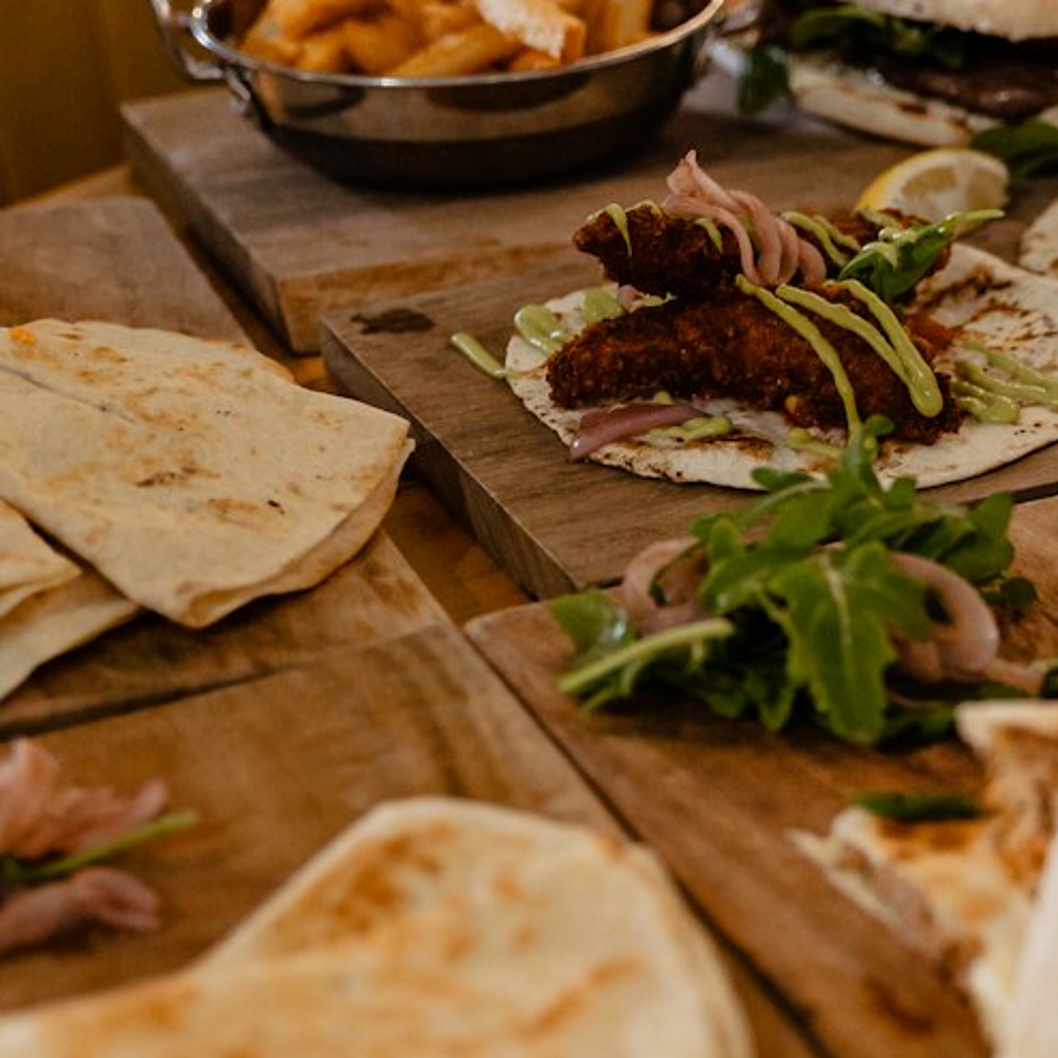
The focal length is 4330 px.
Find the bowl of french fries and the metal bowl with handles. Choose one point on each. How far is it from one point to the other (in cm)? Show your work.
Bowl of french fries: at (480, 20), depth ≈ 103.5 cm
Metal bowl with handles: at (480, 108), depth ≈ 102.1 cm
Difference in the image plane ≈ 2.2 cm
Depth difference = 103.5 − 102.1 = 1.4 cm
Straight-line distance = √(difference in the image plane² + depth difference²) = √(2.2² + 1.4²) = 2.6 cm
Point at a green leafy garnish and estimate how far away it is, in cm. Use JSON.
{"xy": [814, 605], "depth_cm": 79.7}
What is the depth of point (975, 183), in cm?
103.6
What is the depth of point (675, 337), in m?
0.922
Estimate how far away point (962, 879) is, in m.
0.739
